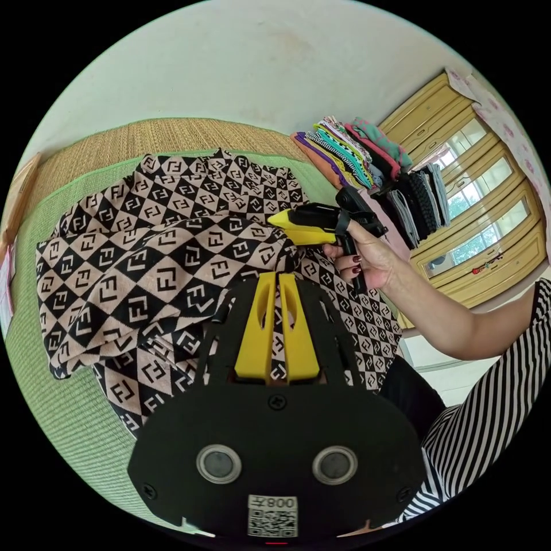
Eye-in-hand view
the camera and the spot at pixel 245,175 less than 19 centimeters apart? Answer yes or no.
no

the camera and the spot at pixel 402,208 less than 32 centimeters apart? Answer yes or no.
no

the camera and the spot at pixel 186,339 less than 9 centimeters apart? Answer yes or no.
no

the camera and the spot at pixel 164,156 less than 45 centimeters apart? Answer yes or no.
yes

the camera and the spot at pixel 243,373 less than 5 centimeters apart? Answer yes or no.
no

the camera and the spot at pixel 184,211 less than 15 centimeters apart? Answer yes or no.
no

